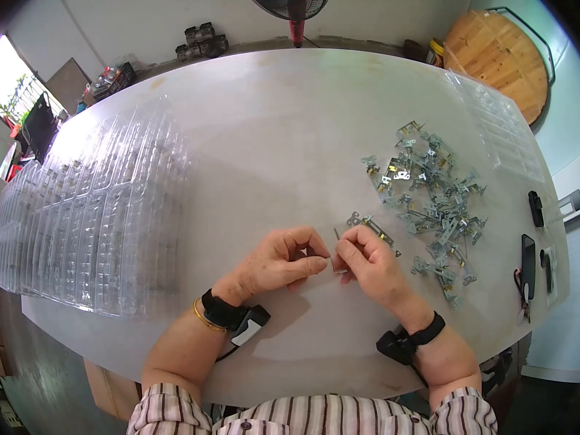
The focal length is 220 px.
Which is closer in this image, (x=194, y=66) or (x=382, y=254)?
(x=382, y=254)

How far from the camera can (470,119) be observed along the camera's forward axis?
45.9 centimetres

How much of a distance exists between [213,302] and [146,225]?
0.477ft

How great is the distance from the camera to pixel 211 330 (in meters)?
0.27

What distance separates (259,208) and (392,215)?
24.1 centimetres

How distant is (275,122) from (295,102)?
0.281ft

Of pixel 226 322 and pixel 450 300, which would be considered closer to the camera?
pixel 226 322

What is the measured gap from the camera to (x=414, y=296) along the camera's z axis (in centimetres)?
25.2

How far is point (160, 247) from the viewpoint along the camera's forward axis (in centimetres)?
29.2

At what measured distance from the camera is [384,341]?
0.28m

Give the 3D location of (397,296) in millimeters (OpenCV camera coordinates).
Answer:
(140, 101, 253)

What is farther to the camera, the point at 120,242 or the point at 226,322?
the point at 226,322

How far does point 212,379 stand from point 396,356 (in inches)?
12.19

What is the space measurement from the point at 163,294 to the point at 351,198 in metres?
0.35

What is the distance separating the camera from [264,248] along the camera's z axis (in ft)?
0.94

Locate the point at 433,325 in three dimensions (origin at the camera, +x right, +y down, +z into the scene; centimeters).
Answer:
(20.9, 15.2, 24.5)

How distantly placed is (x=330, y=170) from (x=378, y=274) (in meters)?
0.22

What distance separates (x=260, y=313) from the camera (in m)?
0.30

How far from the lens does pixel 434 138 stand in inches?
16.24

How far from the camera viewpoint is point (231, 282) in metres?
0.29

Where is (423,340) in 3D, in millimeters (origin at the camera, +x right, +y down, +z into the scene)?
(198, 178, 248)

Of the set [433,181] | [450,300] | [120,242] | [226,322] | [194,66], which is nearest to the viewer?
[120,242]

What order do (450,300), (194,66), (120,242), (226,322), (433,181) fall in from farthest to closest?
(194,66), (433,181), (450,300), (226,322), (120,242)
